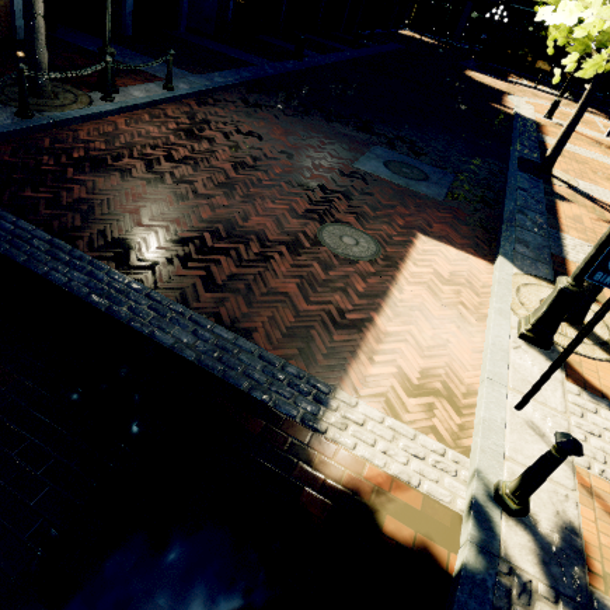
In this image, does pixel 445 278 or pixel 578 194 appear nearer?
pixel 445 278

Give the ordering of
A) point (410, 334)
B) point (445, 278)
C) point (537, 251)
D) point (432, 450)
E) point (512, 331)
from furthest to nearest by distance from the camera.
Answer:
point (537, 251) > point (445, 278) > point (512, 331) > point (410, 334) > point (432, 450)

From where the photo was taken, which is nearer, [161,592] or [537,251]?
[161,592]

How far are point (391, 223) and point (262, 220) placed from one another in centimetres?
246

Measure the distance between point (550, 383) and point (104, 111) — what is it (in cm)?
863

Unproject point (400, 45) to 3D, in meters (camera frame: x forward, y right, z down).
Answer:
(30.64, 6.44, -17.91)

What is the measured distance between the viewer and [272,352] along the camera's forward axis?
15.5 ft

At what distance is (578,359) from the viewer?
19.7 feet

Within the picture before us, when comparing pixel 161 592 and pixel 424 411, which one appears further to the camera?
pixel 424 411

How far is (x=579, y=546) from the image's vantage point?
3.85m

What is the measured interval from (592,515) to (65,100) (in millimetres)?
9948

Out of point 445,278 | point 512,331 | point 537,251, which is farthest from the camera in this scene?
point 537,251

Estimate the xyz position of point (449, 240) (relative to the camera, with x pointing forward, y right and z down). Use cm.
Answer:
(808, 250, -116)

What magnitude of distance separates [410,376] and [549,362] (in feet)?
6.29

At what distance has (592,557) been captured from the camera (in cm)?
385

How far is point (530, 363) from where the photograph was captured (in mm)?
5600

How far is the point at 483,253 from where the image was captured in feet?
26.4

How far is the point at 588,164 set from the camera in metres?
15.2

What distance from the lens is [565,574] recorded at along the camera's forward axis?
363 cm

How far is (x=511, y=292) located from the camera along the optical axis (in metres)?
6.84

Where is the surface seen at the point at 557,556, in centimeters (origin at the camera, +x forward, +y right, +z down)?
(372, 191, 191)

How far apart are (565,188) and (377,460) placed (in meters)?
11.1

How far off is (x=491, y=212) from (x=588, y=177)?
20.6ft
